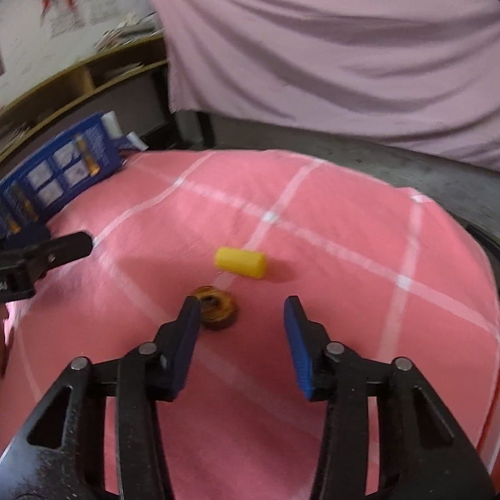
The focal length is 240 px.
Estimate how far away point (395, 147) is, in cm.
67.0
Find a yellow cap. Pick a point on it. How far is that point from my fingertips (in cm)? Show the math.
Where the fingertips would meet: pixel (241, 309), depth ≈ 12.9 cm
Yellow cap: pixel (244, 262), depth ≈ 13.9 cm
Ahead = object depth − fingertip depth = 13.9 − 12.9 = 1.0 cm
Right of the fingertips ≈ 0.2 cm
Down from the fingertips ≈ -2.6 cm
Total distance = √(ahead² + right² + down²) = √(1.0² + 0.2² + (-2.6)²) = 2.8 cm
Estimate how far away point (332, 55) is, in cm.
55.9
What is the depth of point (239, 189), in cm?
19.7
